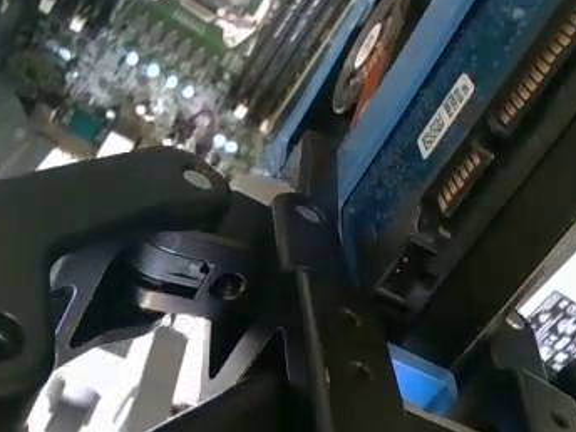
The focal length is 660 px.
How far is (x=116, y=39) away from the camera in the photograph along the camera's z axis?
45.9 cm

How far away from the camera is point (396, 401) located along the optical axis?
7.8 cm

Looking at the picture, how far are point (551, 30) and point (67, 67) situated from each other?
16.88 inches

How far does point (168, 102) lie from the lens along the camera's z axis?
478mm

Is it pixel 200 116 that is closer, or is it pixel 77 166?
pixel 77 166

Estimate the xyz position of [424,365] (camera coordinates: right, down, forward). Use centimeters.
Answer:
(2.3, 2.5, 10.9)

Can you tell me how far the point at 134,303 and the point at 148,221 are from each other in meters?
0.015

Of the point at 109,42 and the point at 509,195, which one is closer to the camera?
the point at 509,195

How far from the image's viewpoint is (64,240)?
0.267 ft

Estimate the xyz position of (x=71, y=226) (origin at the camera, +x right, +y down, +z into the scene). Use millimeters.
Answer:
(-26, 1, 84)

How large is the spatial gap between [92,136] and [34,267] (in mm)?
426

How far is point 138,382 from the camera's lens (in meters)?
0.627

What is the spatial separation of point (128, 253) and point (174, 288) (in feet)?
0.041

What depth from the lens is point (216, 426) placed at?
74 millimetres

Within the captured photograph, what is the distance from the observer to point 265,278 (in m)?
0.104

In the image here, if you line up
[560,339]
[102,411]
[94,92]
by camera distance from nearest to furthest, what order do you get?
[560,339]
[94,92]
[102,411]

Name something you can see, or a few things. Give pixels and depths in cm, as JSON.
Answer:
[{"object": "disk", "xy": [491, 82], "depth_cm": 9.9}]

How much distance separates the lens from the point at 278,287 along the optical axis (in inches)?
3.78
